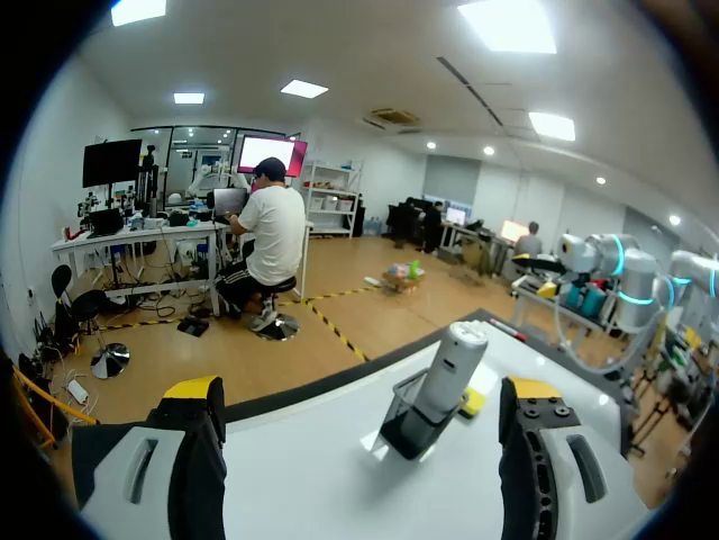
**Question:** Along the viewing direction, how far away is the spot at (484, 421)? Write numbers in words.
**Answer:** three hundred twenty-six millimetres

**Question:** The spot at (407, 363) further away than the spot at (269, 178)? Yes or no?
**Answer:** no

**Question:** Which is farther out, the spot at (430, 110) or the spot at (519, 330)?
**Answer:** the spot at (430, 110)

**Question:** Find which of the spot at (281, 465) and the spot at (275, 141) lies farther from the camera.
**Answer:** the spot at (275, 141)

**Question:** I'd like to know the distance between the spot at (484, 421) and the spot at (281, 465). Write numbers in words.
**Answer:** three hundred thirty-four millimetres

